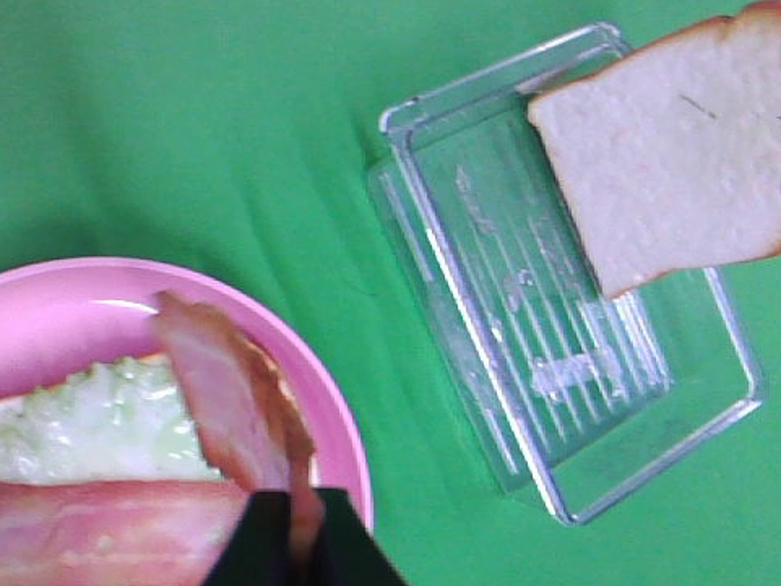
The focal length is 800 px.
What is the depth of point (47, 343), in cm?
31.3
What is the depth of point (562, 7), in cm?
41.6
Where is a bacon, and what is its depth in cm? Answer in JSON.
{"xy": [8, 546], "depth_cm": 27.7}
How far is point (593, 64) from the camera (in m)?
0.38
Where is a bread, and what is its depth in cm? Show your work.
Pixel: (679, 148)
Opposite edges: (661, 40), (751, 259)
Span in pixels = sqrt((751 - 661)**2 + (259 - 40)**2) = 237 px
Physical span ~ 10.0 cm
Depth = focal length * physical span / span in pixels = 800 * 10.0 / 237 = 33.8 cm
